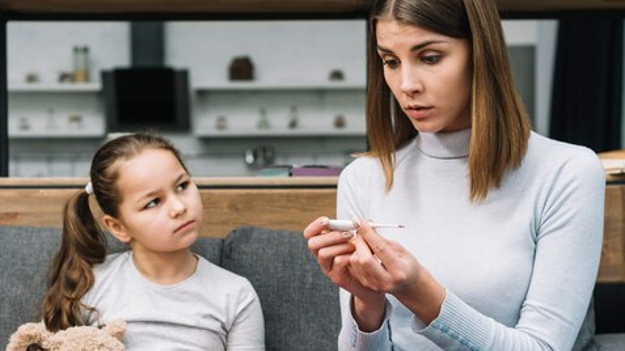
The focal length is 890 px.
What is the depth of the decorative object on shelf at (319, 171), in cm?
201.2
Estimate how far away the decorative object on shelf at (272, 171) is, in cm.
206.1
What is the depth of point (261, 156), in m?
5.500
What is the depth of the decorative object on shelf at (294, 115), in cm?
621.5
